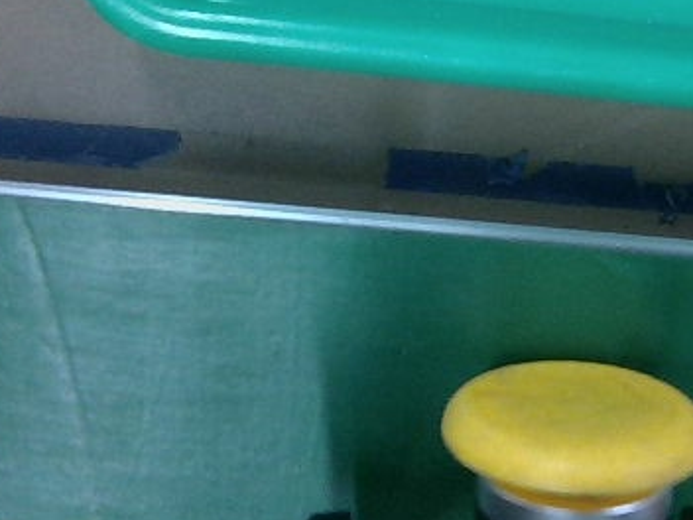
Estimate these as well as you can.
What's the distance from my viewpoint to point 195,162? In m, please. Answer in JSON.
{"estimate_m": 0.225}
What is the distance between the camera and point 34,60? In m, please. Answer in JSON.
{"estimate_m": 0.226}
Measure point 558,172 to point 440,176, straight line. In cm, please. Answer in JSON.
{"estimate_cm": 2.8}
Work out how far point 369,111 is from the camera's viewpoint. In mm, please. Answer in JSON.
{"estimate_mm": 218}
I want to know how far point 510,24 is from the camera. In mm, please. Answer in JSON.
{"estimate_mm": 197}
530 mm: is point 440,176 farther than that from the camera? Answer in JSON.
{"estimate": false}
